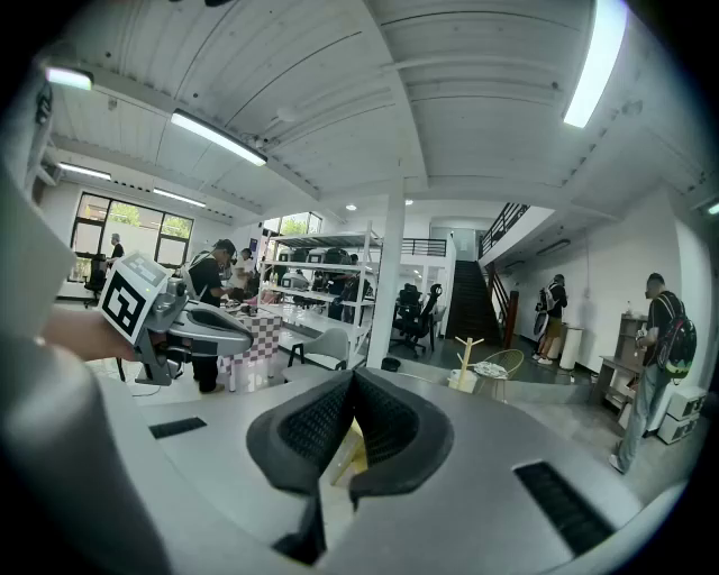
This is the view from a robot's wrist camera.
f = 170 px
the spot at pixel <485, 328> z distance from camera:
3.4m
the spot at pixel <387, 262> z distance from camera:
2.2m
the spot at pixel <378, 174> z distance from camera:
2.2m
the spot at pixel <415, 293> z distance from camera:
3.7m
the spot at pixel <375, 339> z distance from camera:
2.2m
